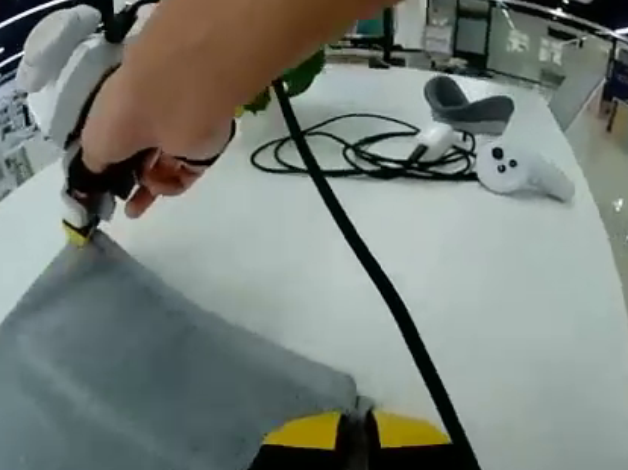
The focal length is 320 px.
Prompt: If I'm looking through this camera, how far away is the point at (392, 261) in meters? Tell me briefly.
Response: 0.249 meters.

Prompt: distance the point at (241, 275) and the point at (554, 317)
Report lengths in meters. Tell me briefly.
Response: Straight line: 0.244 meters.

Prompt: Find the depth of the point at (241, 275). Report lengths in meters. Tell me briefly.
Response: 0.251 meters or so.

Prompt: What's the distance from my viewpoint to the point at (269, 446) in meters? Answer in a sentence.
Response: The point at (269, 446) sits about 0.081 meters away.

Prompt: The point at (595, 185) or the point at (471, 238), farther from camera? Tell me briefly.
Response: Probably the point at (595, 185).

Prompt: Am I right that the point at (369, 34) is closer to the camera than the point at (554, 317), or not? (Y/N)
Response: N

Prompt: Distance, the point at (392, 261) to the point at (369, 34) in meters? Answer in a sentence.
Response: I'd say 1.552 meters.

